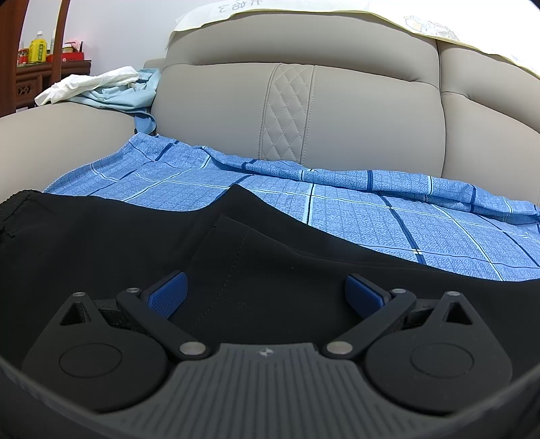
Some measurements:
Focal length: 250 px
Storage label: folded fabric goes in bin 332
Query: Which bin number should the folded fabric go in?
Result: Bin 332
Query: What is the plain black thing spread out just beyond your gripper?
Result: A piece of black fabric
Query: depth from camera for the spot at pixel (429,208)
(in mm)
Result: 305 mm.
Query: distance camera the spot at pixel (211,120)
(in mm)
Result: 483 mm.
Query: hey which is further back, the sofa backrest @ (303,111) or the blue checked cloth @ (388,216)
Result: The sofa backrest.
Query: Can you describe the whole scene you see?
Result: I'm facing a padded grey sofa with a blue checked cloth spread over its seat and a black cloth lying in front. White and light blue fabrics are bunched on the left armrest, and a pale cover is draped along the top of the backrest. My black gripper fingers are at the bottom of the view, and some small items sit on dark wooden furniture in the far left background.
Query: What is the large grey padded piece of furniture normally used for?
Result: Sitting on
